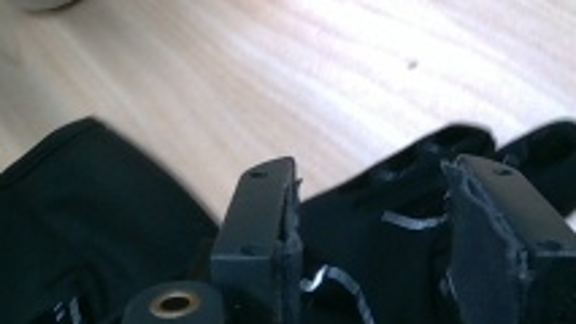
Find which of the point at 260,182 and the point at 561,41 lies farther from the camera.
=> point at 561,41
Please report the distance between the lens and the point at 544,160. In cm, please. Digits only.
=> 18.7
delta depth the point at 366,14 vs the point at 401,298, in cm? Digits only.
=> 5.7
